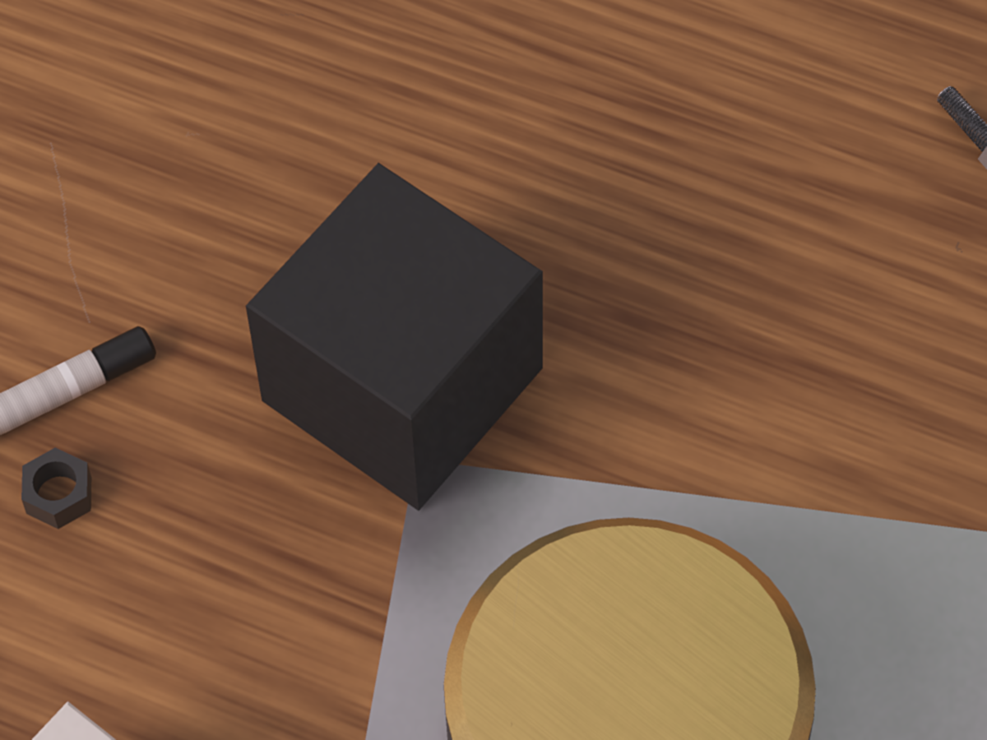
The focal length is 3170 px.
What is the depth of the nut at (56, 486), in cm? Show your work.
Actual size: about 2.0 cm
Edges: (56, 448), (56, 528)
Size in the image = 528 - 448 = 80 px
Depth = focal length * actual size / size in the image = 3170 * 2.0 / 80 = 79.2 cm
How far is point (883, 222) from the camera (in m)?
0.82
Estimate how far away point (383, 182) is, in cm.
76.6
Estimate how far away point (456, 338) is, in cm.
74.5
